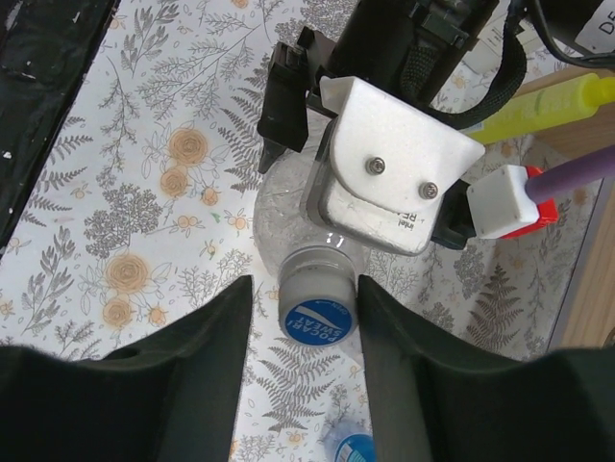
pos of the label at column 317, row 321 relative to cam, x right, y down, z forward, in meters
[0.003, 0.030, 0.132]
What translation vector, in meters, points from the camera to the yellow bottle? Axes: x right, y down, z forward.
[0.252, -0.128, 0.355]
